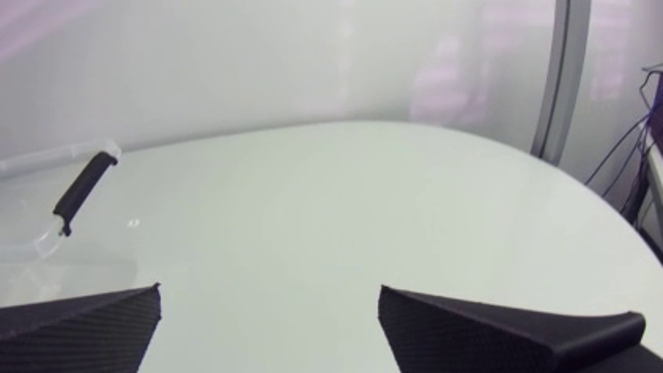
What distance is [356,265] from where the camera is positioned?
43.1 cm

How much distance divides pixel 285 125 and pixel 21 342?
754 millimetres

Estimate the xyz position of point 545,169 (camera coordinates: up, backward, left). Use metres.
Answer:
(0.038, -0.607, -0.419)

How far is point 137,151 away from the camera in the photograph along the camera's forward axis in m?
0.701

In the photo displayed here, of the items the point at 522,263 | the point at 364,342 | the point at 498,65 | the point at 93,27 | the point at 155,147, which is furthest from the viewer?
the point at 498,65

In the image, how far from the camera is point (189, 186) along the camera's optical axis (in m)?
0.580

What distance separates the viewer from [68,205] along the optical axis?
244 millimetres

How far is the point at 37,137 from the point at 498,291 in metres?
0.963

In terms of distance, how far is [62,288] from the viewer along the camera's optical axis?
1.242 ft

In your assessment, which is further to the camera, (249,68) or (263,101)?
(263,101)

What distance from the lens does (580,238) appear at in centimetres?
45.2

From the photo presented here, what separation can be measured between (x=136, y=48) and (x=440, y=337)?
2.416ft

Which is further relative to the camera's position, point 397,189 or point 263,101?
point 263,101

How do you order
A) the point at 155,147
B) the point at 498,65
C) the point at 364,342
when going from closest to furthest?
1. the point at 364,342
2. the point at 155,147
3. the point at 498,65

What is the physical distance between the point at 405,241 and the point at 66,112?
0.742 meters

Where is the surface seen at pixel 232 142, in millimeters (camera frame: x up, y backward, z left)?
(91, -705, 200)

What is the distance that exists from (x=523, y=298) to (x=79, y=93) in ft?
2.880

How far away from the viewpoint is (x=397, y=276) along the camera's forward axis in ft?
1.362

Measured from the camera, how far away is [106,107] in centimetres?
65.0

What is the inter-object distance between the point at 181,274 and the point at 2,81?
675mm

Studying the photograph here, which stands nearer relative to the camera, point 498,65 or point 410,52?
point 410,52

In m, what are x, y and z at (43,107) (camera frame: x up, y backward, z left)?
(0.193, -0.604, 0.640)

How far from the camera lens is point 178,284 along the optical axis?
0.403 m
